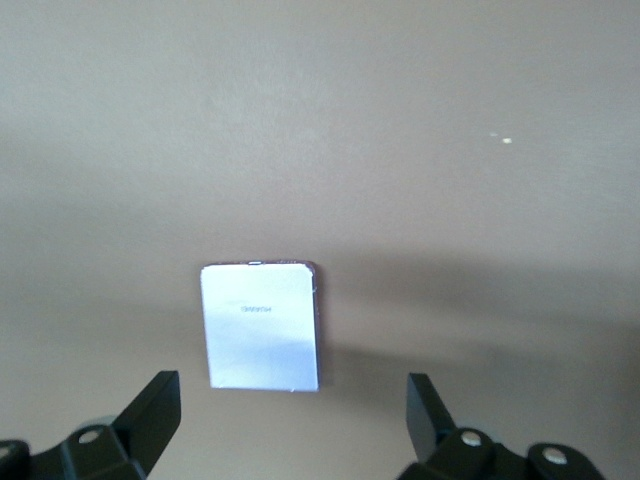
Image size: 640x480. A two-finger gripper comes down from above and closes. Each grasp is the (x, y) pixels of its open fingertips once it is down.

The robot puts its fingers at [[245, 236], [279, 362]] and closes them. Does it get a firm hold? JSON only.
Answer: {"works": false, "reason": "finger_hits_object"}

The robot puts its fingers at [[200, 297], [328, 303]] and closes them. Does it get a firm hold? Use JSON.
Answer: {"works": true}

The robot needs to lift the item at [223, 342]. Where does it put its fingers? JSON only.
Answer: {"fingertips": [[200, 323], [329, 322]]}

